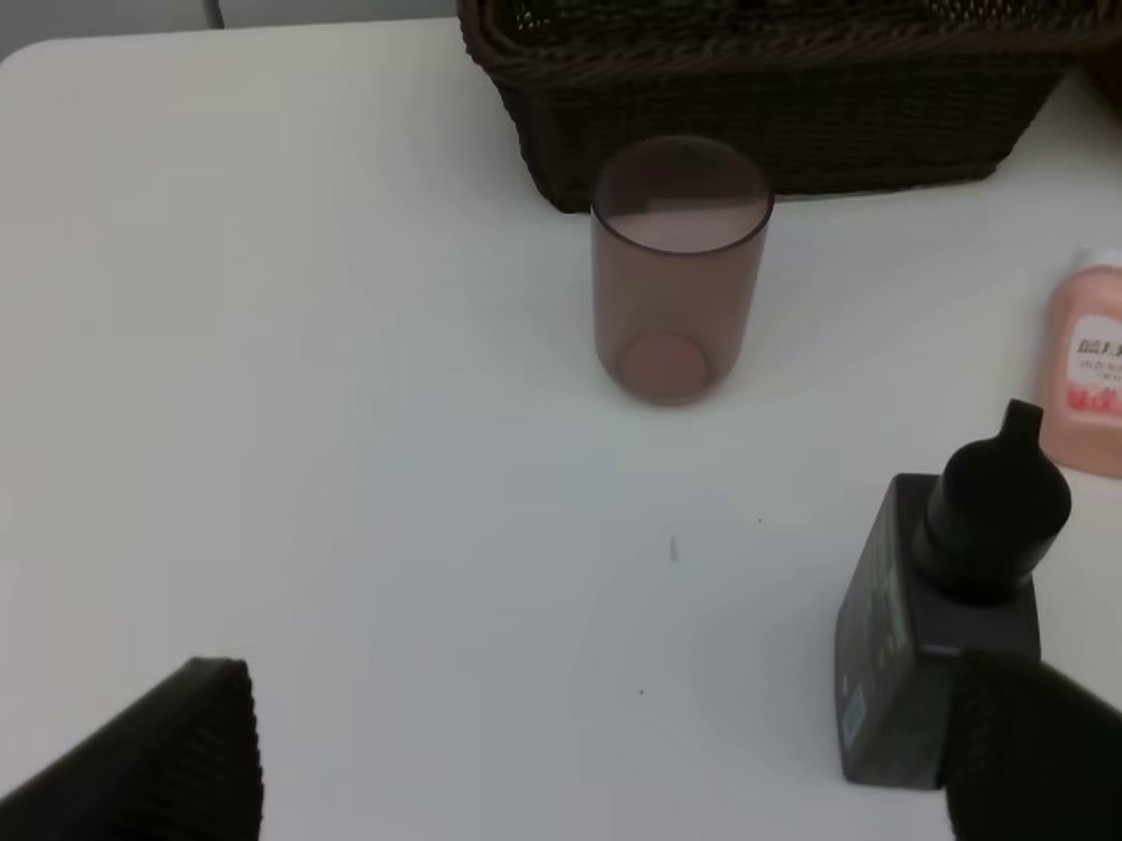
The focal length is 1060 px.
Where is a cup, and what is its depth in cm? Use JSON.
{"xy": [682, 267], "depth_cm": 36.8}
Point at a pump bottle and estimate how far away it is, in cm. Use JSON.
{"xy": [947, 614], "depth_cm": 26.8}
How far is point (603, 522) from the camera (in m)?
0.405
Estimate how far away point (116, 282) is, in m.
0.492
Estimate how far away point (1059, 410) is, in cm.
40.8
